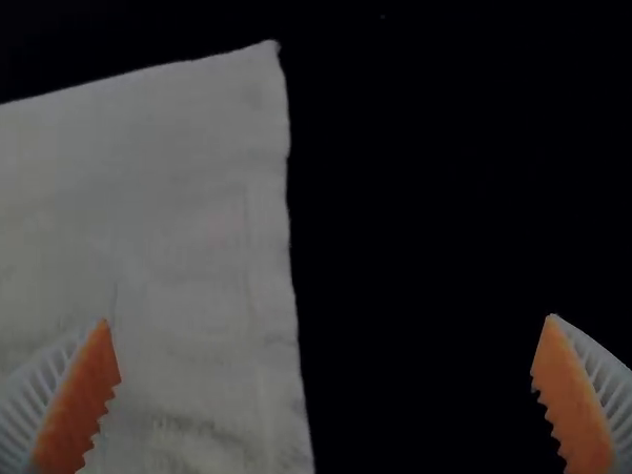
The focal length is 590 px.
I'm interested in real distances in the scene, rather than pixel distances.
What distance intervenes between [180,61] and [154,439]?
0.224m

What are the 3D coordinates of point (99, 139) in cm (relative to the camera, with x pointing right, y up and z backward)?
(-12.5, 5.7, -31.2)

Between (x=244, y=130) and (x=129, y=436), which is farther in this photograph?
(x=244, y=130)

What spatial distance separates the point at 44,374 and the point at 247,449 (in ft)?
0.434

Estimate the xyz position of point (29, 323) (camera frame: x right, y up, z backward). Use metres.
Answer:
(-0.144, -0.043, -0.258)

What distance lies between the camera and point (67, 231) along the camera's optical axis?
0.282m

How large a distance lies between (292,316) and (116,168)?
13.4 centimetres

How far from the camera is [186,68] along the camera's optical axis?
1.075ft

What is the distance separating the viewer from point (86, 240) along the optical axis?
277 millimetres

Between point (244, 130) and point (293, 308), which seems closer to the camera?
point (293, 308)

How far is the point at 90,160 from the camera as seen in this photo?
1.000ft

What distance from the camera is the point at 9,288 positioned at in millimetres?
270

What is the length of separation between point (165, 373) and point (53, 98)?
0.214 metres

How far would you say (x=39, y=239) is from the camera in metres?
0.283

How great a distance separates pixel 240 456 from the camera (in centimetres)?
21.5

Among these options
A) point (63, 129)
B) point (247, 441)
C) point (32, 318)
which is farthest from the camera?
point (63, 129)

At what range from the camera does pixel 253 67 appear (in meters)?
0.318

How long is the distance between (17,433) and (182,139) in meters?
0.234

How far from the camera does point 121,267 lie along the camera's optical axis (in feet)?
0.870

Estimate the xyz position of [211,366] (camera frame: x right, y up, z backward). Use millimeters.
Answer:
(-43, -54, -235)

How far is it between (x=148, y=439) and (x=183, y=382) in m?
0.030

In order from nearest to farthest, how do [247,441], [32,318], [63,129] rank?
[247,441], [32,318], [63,129]

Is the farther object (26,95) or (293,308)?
(26,95)
